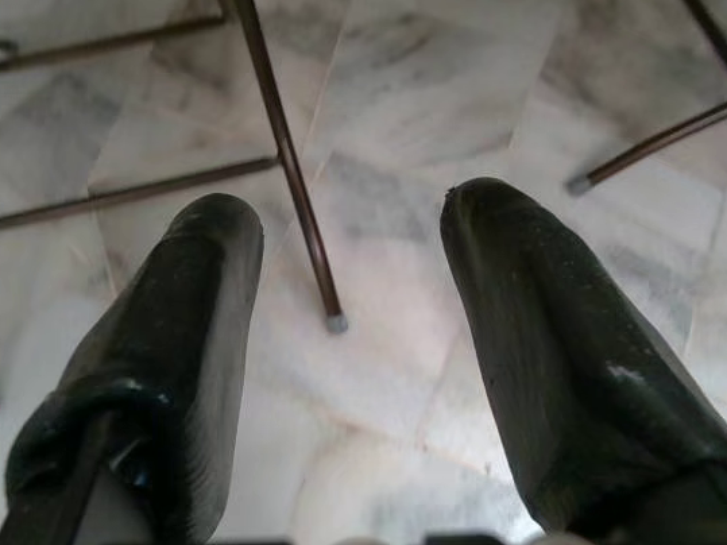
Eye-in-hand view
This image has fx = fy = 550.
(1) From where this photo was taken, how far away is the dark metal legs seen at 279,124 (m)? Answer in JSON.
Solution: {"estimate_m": 0.650}
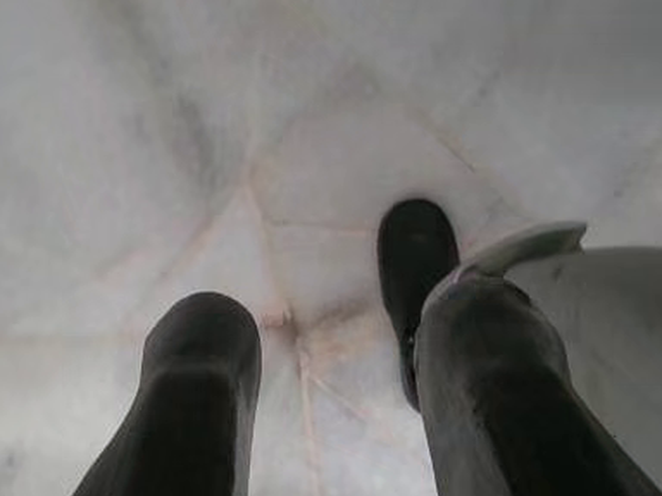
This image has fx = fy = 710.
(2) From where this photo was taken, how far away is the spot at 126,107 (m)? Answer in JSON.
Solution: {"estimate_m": 0.612}
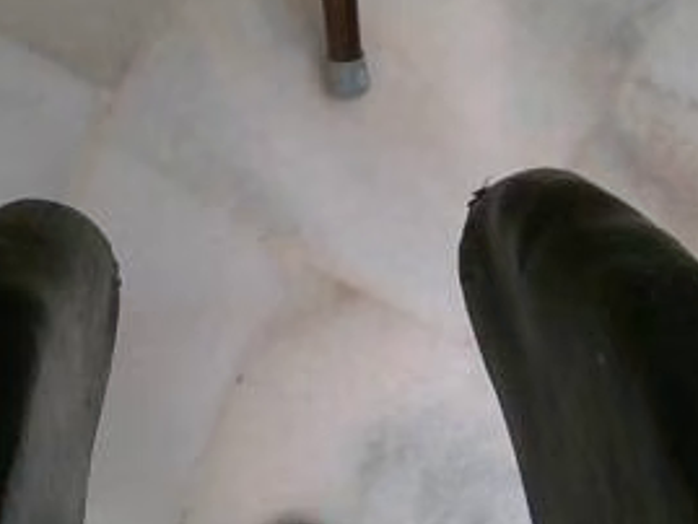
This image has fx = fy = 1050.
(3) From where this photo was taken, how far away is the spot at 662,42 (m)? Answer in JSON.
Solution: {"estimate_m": 0.684}
